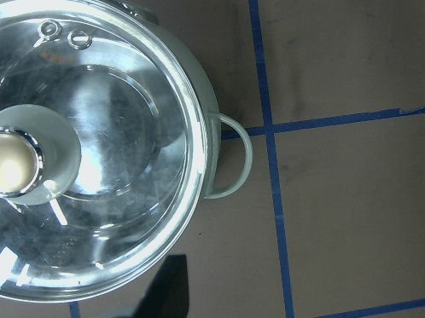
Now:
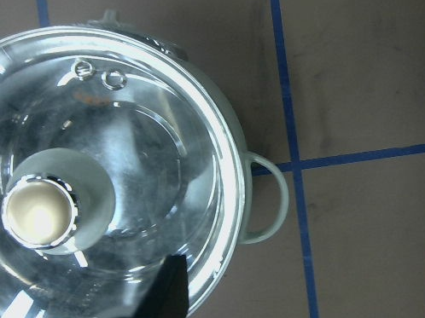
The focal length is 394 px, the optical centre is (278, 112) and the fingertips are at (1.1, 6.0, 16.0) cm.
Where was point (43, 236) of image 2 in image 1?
[12, 186]
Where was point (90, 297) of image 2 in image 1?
[63, 250]
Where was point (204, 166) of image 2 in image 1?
[172, 126]
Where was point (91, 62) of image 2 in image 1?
[57, 23]
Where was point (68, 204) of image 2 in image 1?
[33, 156]
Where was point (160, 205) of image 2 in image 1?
[134, 166]
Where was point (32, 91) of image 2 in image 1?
[4, 53]
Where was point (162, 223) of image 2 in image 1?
[136, 183]
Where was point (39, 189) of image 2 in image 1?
[7, 141]
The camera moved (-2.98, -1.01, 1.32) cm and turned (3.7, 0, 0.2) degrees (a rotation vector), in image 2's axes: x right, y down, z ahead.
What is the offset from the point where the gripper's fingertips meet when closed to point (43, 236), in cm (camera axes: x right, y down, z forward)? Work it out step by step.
Match in image 1: (12, 186)
Lens distortion: small
With the camera's turn undone = (12, 186) rotated by (-3.7, 0, -0.2) degrees = (8, 214)
Disparity in x = 8 - 43 = -35 px
Pixels from centre = 8 - 278 = -270 px
Depth = (focal length * move right - pixels from centre * move ahead) / disparity = (394 * (-2.98) - (-270) * 1.32) / (-35) = (-1174.12 - (-356.4)) / (-35) = -817.72 / (-35) = 23.4 cm
Right of the camera = (x - centre x) * depth / focal length = (43 - 278) * 23.4 / 394 = -14.0 cm
Down from the camera = (y - centre y) * depth / focal length = (236 - 112) * 23.4 / 394 = 7.4 cm
From the fingertips = (right, down, depth) - fingertips = (-14.0, 7.4, 23.4) - (1.1, 6.0, 16.0) = (-15.1, 1.4, 7.4) cm
Between the fingers? no
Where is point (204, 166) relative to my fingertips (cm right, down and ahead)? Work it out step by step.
Match in image 1: (172, 126)
Lens distortion: small
With the camera's turn undone = (172, 126) rotated by (-3.7, 0, -0.2) degrees = (172, 152)
Disparity in x = 172 - 204 = -32 px
Pixels from centre = 172 - 278 = -106 px
Depth = (focal length * move right - pixels from centre * move ahead) / disparity = (394 * (-2.98) - (-106) * 1.32) / (-32) = (-1174.12 - (-139.92)) / (-32) = -1034.2 / (-32) = 32.3 cm
Right of the camera = (x - centre x) * depth / focal length = (204 - 278) * 32.3 / 394 = -6.1 cm
Down from the camera = (y - centre y) * depth / focal length = (166 - 112) * 32.3 / 394 = 4.4 cm
From the fingertips = (right, down, depth) - fingertips = (-6.1, 4.4, 32.3) - (1.1, 6.0, 16.0) = (-7.2, -1.6, 16.3) cm
Between the fingers? no
